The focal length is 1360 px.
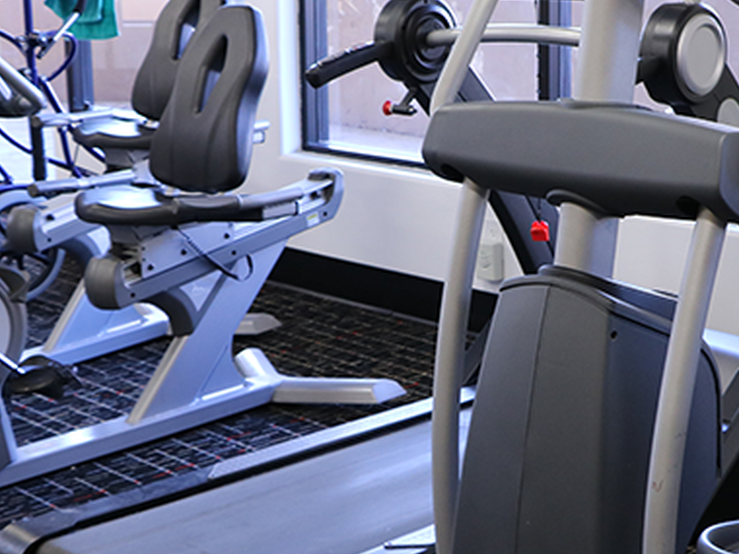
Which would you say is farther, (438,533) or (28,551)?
(28,551)

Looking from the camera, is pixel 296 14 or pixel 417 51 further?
pixel 296 14

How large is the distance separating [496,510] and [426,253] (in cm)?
315

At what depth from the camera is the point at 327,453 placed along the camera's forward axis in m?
3.43

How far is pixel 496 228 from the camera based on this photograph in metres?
4.65

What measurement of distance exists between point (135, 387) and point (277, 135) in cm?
142

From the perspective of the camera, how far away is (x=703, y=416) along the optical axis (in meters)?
1.81

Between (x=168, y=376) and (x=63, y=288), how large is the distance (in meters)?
1.84

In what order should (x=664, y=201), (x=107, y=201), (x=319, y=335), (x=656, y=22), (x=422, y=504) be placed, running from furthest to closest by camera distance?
1. (x=319, y=335)
2. (x=107, y=201)
3. (x=422, y=504)
4. (x=656, y=22)
5. (x=664, y=201)

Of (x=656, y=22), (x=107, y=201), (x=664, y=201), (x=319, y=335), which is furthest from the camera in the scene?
(x=319, y=335)

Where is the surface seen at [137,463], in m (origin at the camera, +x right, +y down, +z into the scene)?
(-0.63, 0.51, 3.79)

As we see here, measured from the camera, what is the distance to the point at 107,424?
3.90 m

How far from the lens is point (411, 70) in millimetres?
3234

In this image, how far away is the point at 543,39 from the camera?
2.79 m

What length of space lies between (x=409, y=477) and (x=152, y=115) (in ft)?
5.09

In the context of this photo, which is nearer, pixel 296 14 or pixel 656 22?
pixel 656 22

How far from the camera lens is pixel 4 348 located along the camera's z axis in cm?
364

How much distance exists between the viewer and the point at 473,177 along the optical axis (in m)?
1.82

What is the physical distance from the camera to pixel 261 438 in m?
3.94

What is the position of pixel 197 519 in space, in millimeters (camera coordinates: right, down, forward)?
(-375, 534, 3064)

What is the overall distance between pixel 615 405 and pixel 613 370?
0.04 metres

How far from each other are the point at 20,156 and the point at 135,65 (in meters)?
1.00

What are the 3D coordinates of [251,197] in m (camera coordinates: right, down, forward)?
(-0.34, -0.23, 3.97)
